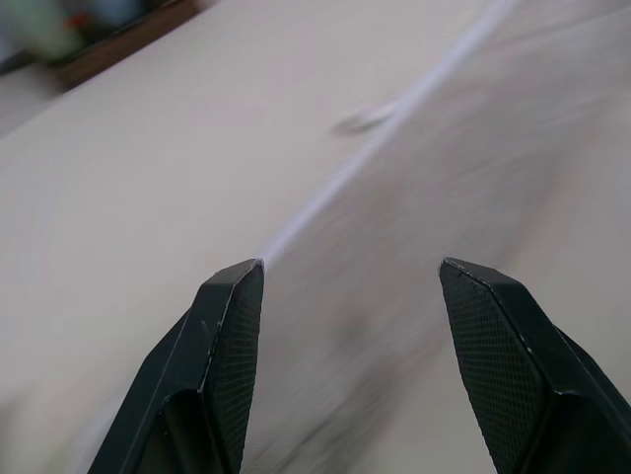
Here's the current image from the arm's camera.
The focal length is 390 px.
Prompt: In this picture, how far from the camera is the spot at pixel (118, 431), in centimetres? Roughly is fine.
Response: The depth is 6 centimetres.

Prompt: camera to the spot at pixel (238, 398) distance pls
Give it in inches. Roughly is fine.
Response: Close to 3 inches.

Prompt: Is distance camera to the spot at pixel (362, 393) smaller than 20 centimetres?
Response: Yes.

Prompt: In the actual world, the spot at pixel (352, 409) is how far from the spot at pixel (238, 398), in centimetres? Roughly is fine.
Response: Around 8 centimetres, point to point.

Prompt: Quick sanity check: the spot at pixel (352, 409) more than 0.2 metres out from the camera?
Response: No.

